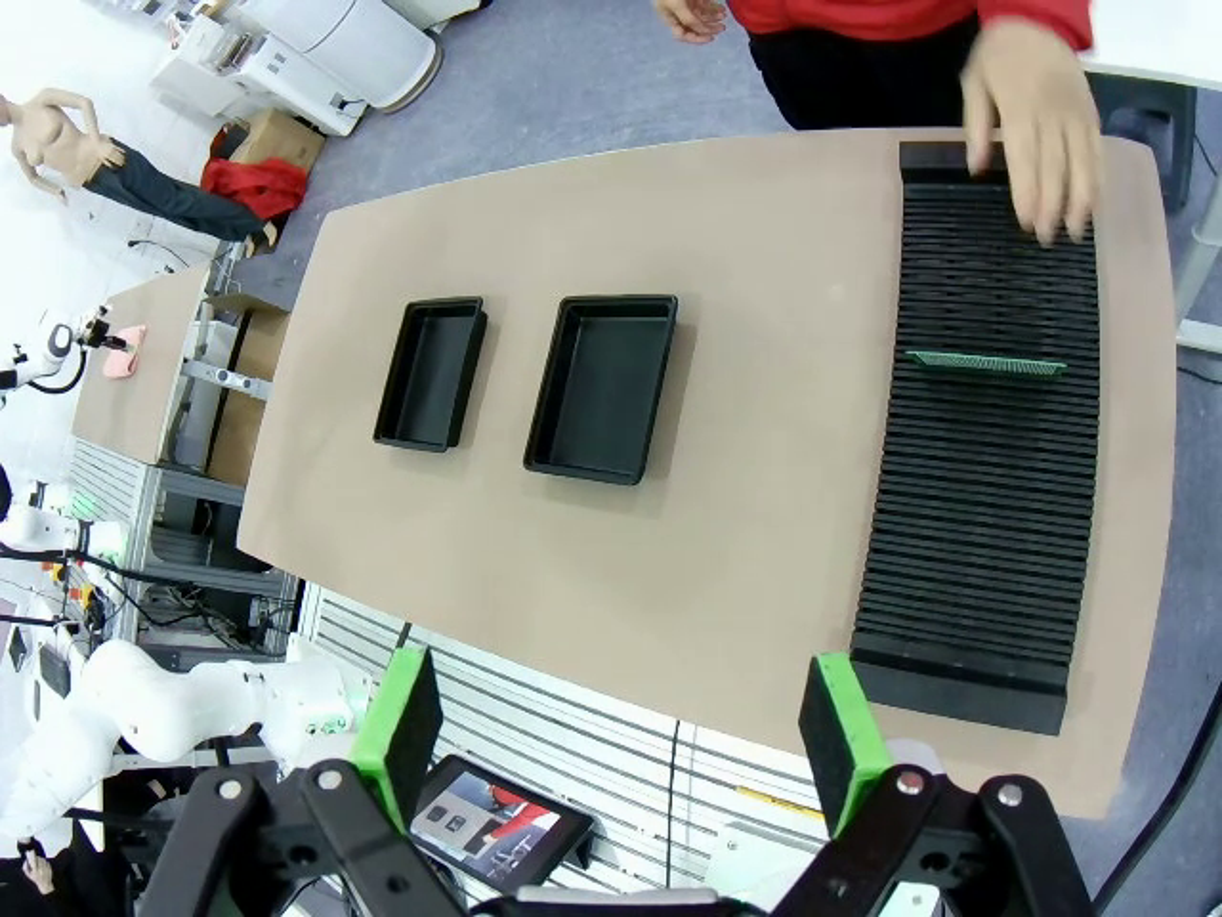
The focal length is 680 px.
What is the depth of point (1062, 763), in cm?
41.5
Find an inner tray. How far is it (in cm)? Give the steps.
Position in the image: (434, 362)
Endpoints: (414, 447), (449, 298)
Size in the image = √((449 − 414)² + (447 − 298)²) = 153 px
Real size ≈ 18.9 cm
Depth = focal length × real size / size in the image = 680 × 18.9 / 153 = 84.0 cm
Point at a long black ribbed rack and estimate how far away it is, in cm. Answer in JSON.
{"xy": [965, 629], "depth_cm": 46.2}
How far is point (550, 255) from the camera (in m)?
0.775
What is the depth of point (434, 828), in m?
0.753
